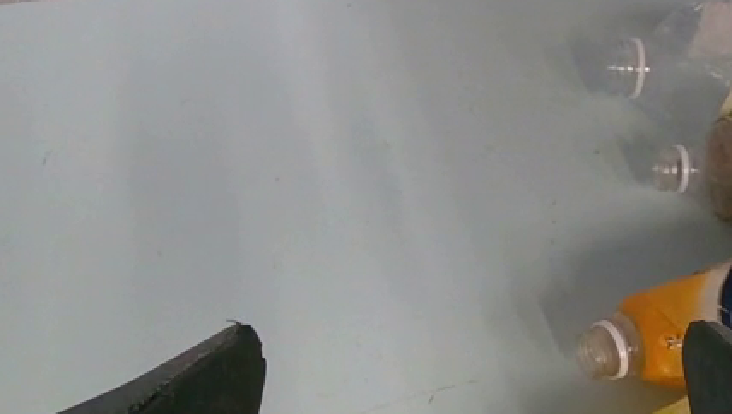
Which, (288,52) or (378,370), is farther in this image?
(288,52)

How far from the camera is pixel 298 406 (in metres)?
0.39

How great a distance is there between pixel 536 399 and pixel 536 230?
0.379 ft

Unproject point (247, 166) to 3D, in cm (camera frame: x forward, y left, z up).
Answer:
(50.1, 7.5, 2.6)

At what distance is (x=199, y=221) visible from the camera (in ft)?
1.56

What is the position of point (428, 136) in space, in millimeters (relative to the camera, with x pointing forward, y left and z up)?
(511, -45, 49)

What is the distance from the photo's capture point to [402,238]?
45.8 centimetres

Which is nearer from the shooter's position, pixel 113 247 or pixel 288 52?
pixel 113 247

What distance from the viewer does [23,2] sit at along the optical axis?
618 mm

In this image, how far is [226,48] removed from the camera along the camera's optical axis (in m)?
0.57

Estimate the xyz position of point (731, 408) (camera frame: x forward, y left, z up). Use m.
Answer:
(0.110, -0.059, -0.032)

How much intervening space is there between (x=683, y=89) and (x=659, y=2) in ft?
0.54

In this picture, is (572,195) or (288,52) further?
(288,52)

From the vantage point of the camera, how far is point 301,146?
511mm

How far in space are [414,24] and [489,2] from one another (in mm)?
69

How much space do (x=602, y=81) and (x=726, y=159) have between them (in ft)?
0.44

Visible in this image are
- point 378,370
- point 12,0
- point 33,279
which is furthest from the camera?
point 12,0

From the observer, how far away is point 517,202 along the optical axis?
47.0 centimetres

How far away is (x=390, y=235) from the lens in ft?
1.51

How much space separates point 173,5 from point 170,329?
292mm

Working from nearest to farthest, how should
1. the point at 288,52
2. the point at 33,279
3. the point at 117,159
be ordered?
1. the point at 33,279
2. the point at 117,159
3. the point at 288,52

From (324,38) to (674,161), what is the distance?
0.923 feet

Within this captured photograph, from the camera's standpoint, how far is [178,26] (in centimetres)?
59.4
